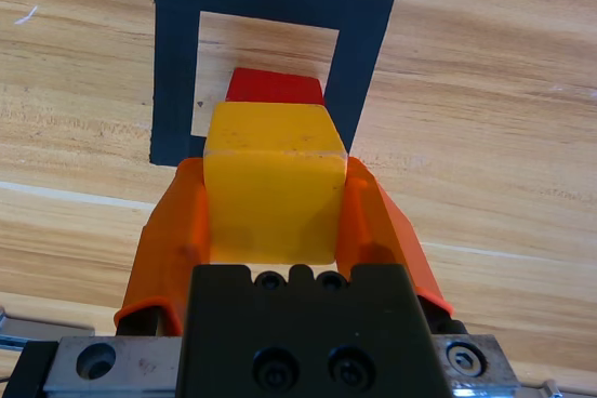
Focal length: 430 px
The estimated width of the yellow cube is 40 mm.
